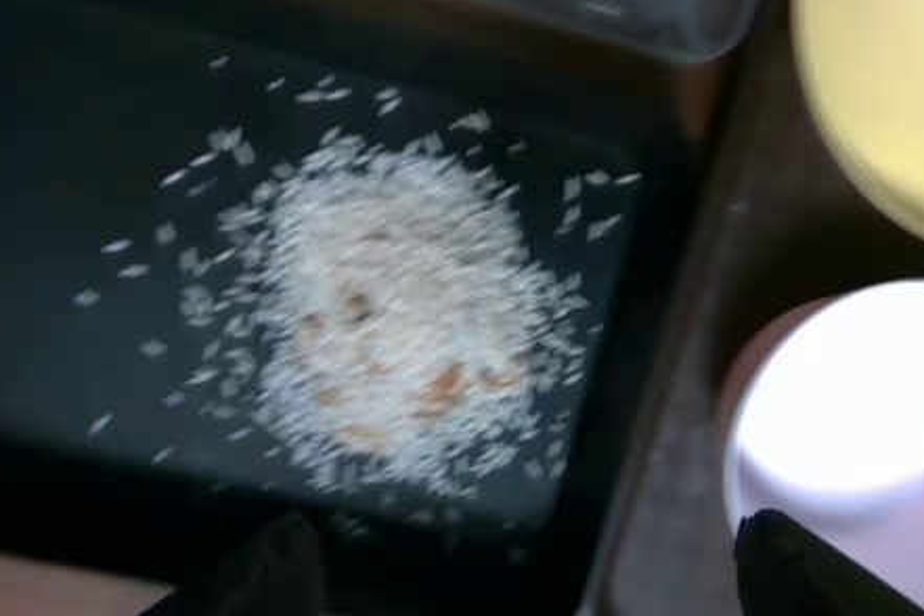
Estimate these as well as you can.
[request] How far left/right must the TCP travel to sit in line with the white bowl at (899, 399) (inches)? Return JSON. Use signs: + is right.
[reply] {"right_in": 5.9}
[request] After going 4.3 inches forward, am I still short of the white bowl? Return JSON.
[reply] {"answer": true}
